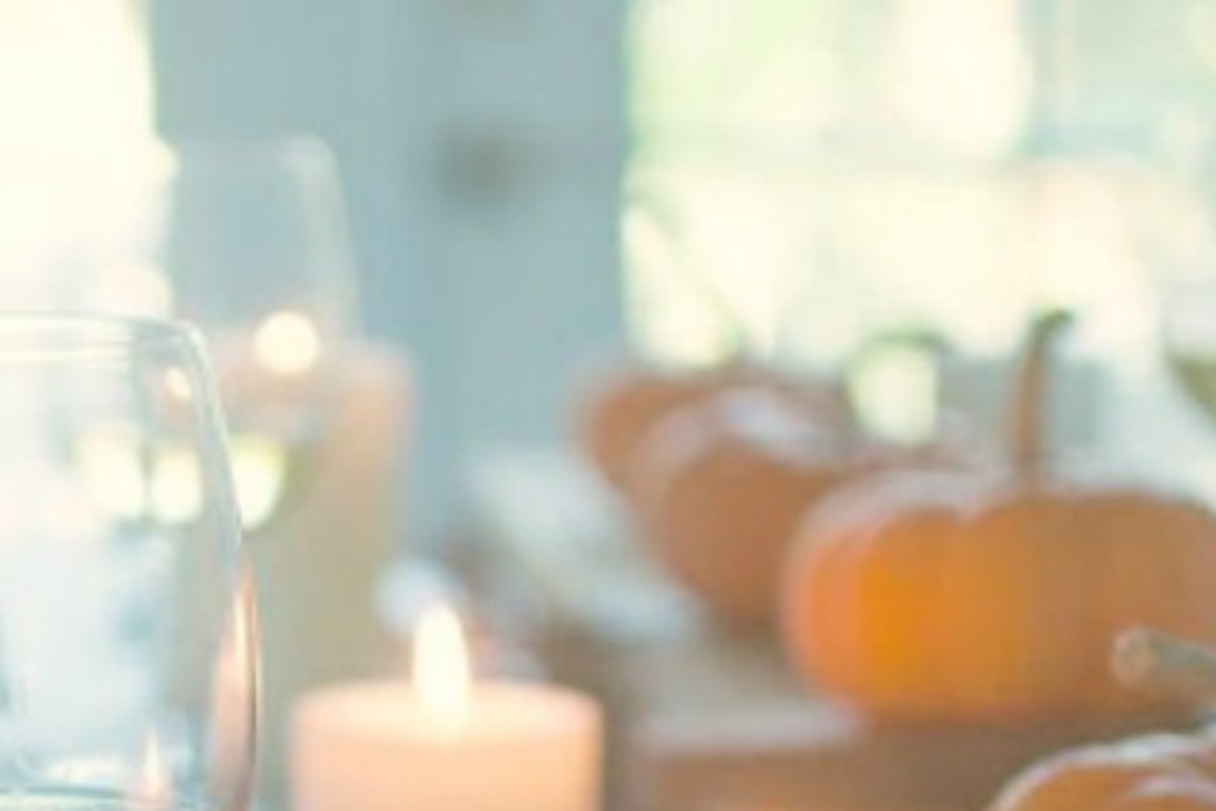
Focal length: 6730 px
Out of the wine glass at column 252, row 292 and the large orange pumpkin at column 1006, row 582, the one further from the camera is the wine glass.
